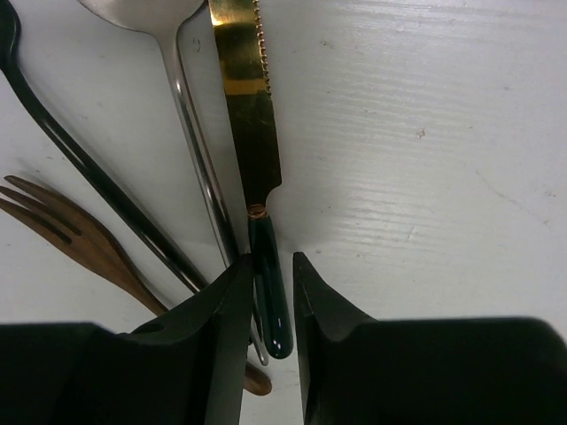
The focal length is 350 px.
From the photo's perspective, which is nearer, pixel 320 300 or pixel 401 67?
pixel 320 300

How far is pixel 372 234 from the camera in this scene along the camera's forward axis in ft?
0.49

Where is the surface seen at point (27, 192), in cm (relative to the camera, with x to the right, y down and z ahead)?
(-10.5, -0.9, 14.1)

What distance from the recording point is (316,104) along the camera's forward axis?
0.408 feet

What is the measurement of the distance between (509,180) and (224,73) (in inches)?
4.54

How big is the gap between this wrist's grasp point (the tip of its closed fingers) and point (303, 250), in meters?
0.01

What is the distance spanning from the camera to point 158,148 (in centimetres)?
13.5

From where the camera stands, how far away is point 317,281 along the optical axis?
0.352 feet

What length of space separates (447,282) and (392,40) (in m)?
0.11

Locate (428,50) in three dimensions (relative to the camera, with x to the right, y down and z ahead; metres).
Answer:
(0.047, -0.055, 0.115)

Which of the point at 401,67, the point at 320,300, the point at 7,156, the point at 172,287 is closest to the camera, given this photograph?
the point at 320,300

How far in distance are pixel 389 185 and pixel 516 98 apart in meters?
0.05

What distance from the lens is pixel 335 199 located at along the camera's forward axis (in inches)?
5.60

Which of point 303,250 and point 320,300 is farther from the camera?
point 303,250

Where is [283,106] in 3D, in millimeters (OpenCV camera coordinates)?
(-1, -39, 125)

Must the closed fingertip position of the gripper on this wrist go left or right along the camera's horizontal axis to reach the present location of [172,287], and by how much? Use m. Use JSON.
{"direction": "left", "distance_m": 0.049}

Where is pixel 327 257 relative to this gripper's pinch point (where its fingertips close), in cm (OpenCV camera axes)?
(2.4, 0.0, 0.7)

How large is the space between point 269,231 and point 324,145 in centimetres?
4.1

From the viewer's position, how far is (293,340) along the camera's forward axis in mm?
184

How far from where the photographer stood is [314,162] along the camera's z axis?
0.442 ft

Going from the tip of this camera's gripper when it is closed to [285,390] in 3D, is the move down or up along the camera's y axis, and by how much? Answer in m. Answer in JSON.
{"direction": "down", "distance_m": 0.085}

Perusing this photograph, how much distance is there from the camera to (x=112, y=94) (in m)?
0.12

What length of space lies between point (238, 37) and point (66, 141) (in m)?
0.07

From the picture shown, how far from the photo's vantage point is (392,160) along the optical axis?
13.4 centimetres

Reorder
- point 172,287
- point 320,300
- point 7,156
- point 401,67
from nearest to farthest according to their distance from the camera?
point 320,300 < point 401,67 < point 7,156 < point 172,287

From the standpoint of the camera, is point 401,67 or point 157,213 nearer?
point 401,67

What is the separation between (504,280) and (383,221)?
0.224ft
